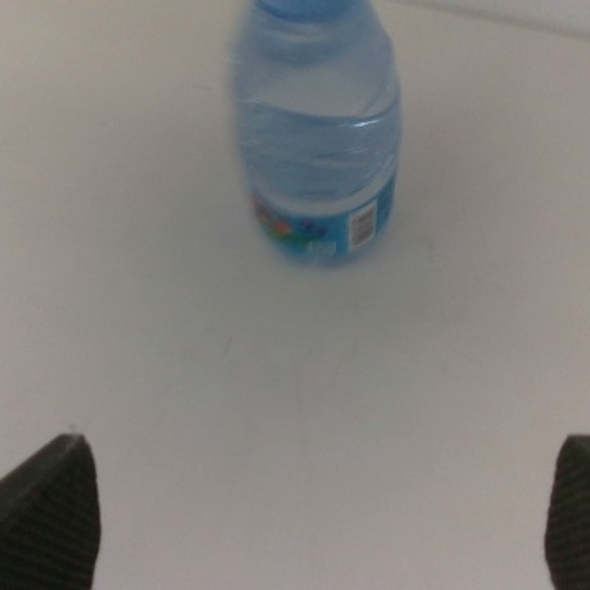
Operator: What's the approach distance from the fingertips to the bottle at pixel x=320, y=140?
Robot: 0.172 m
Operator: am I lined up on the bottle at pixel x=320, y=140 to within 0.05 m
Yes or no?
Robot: Yes
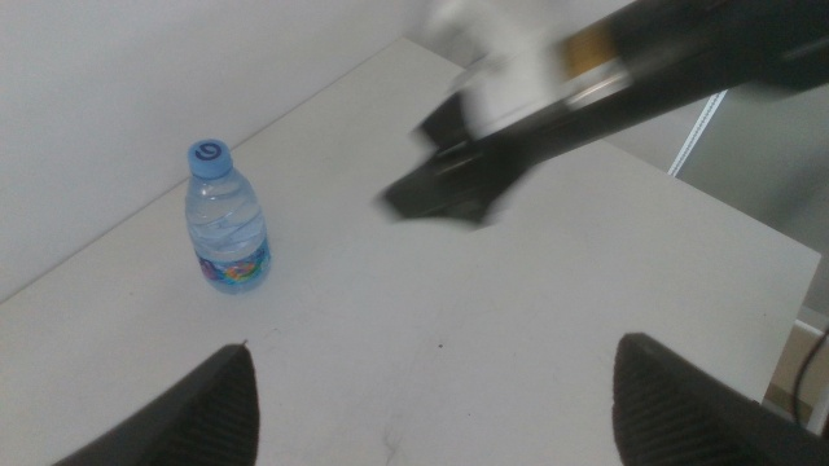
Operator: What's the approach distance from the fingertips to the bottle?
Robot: 0.360 m
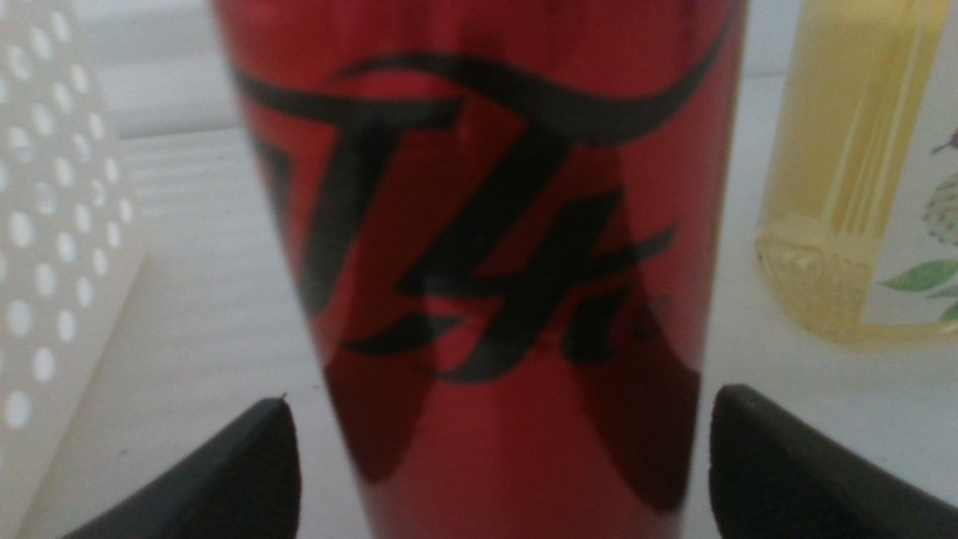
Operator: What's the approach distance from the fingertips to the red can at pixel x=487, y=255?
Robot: 0.051 m
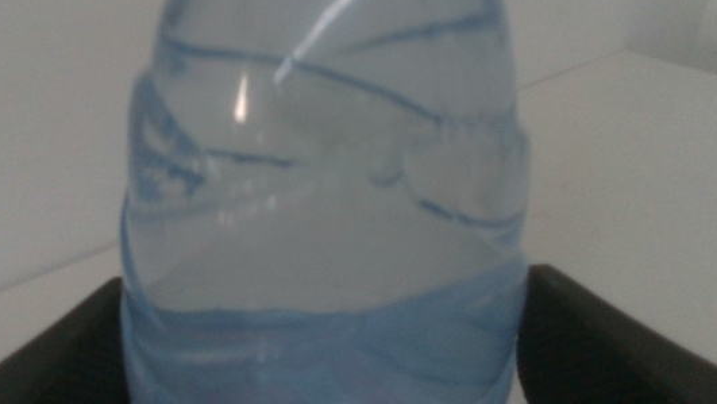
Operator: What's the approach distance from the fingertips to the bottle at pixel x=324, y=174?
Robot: 0.180 m
